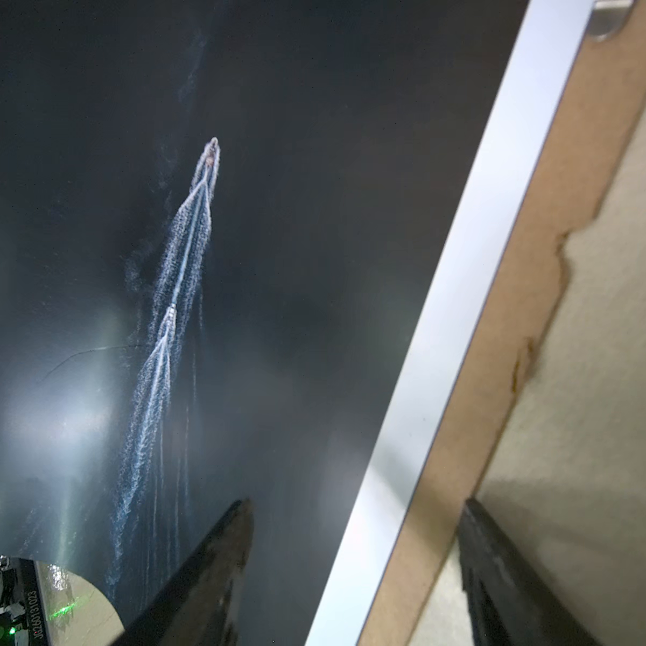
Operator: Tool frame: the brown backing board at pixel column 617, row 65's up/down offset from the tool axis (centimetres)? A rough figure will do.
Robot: 10 cm up
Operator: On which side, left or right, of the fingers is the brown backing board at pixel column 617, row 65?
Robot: Right
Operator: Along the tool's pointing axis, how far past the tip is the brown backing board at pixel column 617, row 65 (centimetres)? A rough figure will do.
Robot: 3 cm
